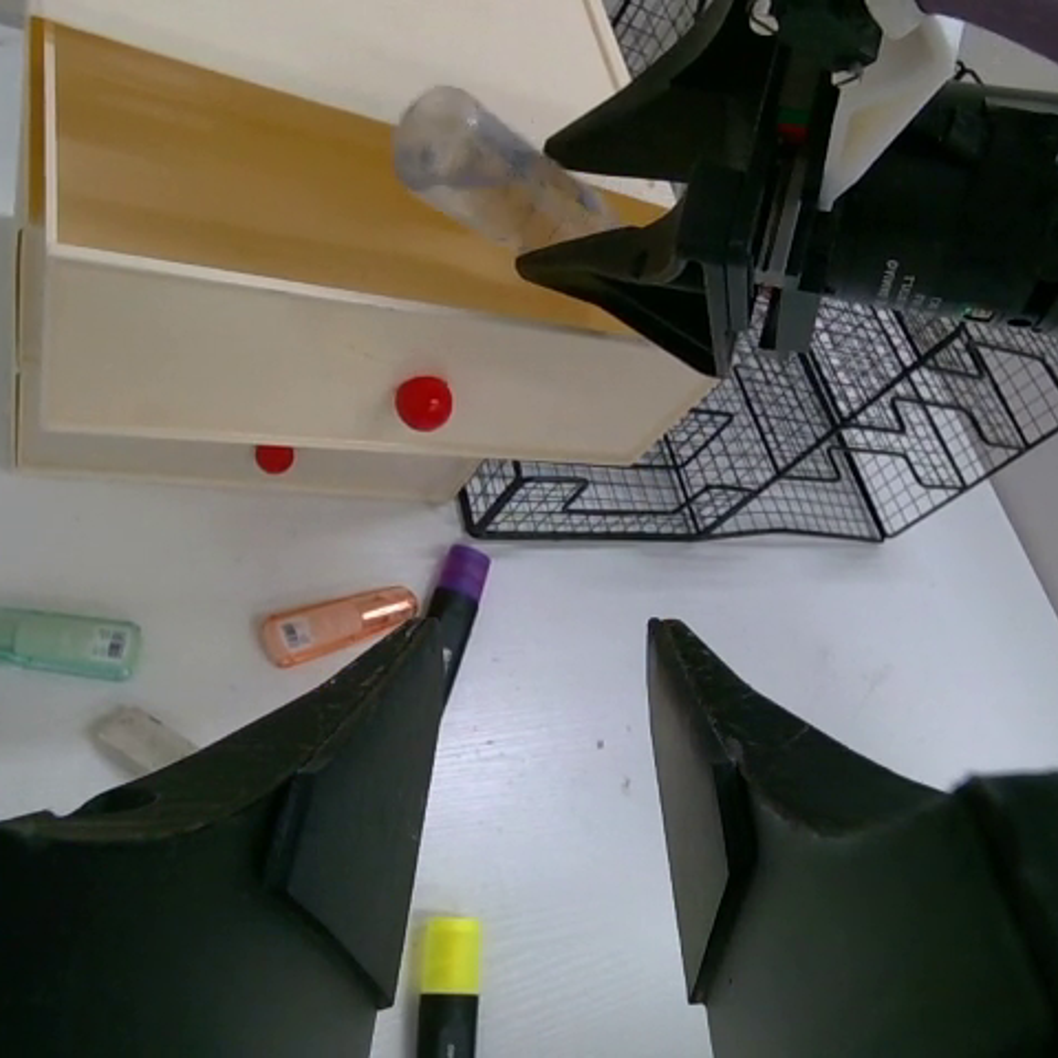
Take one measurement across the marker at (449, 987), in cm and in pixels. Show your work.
True span ≈ 2.6 cm
Edge pixels: (422, 986), (479, 990)
Apparent span = √((479 − 422)² + (990 − 986)²) = 57 px
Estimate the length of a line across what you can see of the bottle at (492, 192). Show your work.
True span ≈ 3.2 cm
Edge pixels: (468, 226), (530, 143)
Apparent span = √((530 − 468)² + (226 − 143)²) = 104 px
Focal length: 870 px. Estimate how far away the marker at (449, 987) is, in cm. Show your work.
Distance = focal length × true span ÷ apparent span = 870 × 2.6 ÷ 57 = 39.7 cm
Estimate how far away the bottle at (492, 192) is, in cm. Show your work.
Distance = focal length × true span ÷ apparent span = 870 × 3.2 ÷ 104 = 26.8 cm
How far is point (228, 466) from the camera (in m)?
0.44
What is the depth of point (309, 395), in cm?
27.9
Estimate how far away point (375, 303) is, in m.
0.25
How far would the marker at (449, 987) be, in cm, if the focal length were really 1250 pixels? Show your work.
Distance = focal length × true span ÷ apparent span = 1250 × 2.6 ÷ 57 = 57.0 cm
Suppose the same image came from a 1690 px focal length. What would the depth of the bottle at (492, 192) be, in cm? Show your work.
Distance = focal length × true span ÷ apparent span = 1690 × 3.2 ÷ 104 = 52.0 cm
